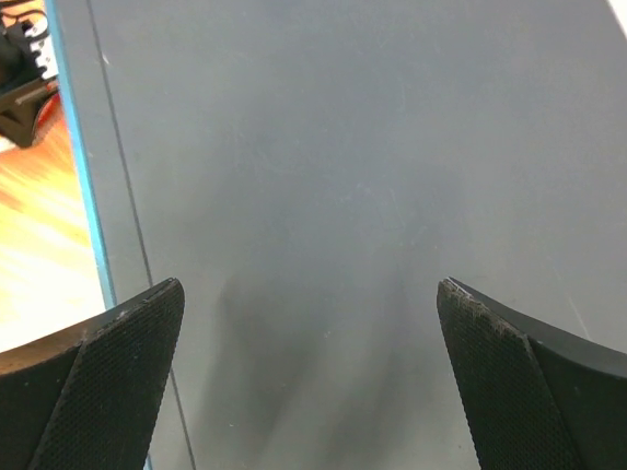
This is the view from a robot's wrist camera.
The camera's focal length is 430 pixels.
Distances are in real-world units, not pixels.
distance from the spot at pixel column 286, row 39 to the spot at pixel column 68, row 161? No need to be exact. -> 39cm
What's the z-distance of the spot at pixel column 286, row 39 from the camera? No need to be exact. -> 21cm
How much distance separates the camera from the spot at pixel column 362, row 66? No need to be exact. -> 21cm
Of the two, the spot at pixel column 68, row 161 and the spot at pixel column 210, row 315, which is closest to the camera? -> The spot at pixel column 210, row 315
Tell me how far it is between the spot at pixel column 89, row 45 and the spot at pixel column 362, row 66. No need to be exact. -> 13cm
